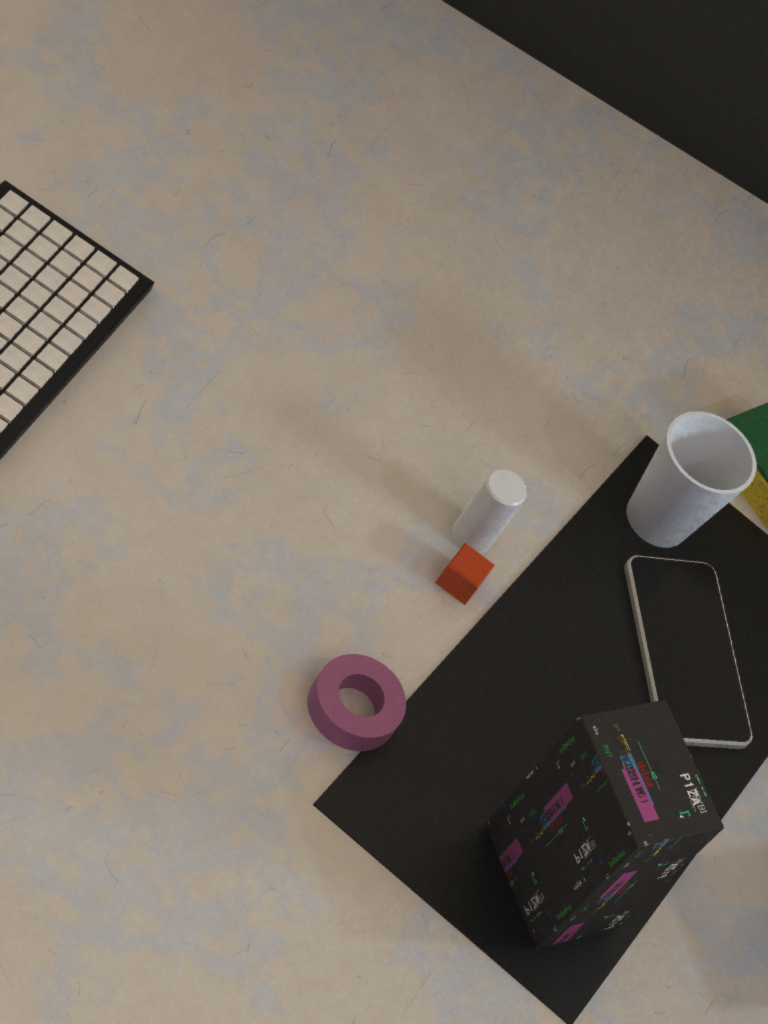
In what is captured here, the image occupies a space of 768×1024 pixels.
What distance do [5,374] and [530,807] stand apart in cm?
45.6

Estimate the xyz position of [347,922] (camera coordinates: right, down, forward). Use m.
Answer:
(-0.023, 0.256, 1.515)

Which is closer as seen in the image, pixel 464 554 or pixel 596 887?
pixel 596 887

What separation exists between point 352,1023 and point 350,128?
2.445ft

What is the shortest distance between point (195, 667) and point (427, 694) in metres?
0.162

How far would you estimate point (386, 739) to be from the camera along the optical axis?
159.0cm

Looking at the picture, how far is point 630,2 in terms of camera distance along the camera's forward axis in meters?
1.949

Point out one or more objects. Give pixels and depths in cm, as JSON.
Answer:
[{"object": "block", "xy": [464, 573], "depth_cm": 166.6}, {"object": "cup", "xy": [690, 478], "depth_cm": 170.0}]

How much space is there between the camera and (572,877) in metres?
1.502

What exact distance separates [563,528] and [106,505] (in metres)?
0.341

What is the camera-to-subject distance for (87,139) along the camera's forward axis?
70.74 inches

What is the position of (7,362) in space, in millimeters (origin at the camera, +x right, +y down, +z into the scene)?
(-254, -101, 1637)

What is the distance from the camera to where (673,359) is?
1.889 m

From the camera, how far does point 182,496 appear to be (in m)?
1.649

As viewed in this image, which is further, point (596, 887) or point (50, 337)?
point (50, 337)

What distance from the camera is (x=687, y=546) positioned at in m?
1.785

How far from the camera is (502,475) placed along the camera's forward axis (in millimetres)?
1673

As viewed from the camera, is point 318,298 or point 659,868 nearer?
point 659,868
